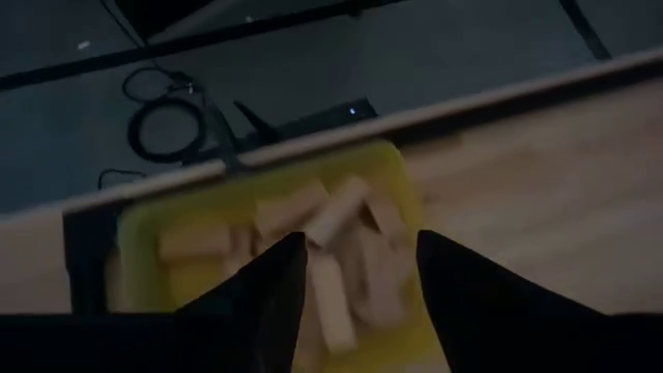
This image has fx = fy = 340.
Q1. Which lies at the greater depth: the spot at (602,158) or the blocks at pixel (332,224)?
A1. spot at (602,158)

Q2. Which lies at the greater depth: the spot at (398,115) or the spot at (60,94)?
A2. spot at (60,94)

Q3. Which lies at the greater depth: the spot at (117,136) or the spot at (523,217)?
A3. spot at (117,136)

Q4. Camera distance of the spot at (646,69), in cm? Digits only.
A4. 40.8

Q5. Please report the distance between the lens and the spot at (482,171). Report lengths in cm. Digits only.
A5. 37.3

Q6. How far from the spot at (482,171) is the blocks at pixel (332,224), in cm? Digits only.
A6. 18.5

